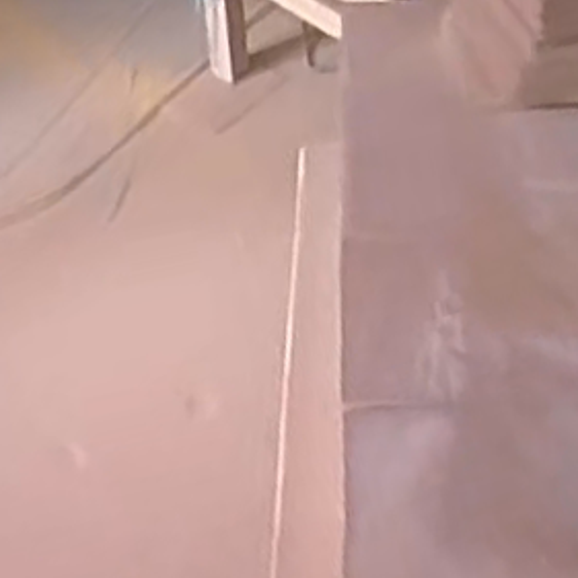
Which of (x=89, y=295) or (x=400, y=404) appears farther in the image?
(x=89, y=295)

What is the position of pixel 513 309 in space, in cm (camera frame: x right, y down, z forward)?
(20.3, 1.9, 115.4)

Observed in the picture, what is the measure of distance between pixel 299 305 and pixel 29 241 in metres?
0.487

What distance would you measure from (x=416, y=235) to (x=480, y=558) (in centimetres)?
34.8

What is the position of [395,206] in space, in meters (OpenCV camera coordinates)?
(0.103, -0.080, 1.238)

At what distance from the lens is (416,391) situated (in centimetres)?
111.2

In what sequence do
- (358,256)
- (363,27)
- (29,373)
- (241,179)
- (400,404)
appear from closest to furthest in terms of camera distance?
(400,404)
(358,256)
(363,27)
(29,373)
(241,179)

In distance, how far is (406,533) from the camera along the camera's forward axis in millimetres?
1000

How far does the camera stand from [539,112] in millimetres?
1303

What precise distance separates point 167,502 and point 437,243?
0.518m

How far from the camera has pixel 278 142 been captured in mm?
2098

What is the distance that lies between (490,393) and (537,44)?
0.371 metres

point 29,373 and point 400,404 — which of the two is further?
point 29,373

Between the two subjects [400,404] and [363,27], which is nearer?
[400,404]

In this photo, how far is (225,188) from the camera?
6.717ft

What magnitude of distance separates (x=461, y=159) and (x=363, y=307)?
0.207 m

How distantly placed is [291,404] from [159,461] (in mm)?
171

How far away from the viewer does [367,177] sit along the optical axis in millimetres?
1268

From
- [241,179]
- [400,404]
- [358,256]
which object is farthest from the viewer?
[241,179]

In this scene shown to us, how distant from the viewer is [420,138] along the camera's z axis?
1301 millimetres

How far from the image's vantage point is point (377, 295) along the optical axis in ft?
3.875

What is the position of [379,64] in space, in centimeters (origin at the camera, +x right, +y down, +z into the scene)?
(10.0, -25.0, 141.8)

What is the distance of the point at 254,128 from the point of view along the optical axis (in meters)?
2.118
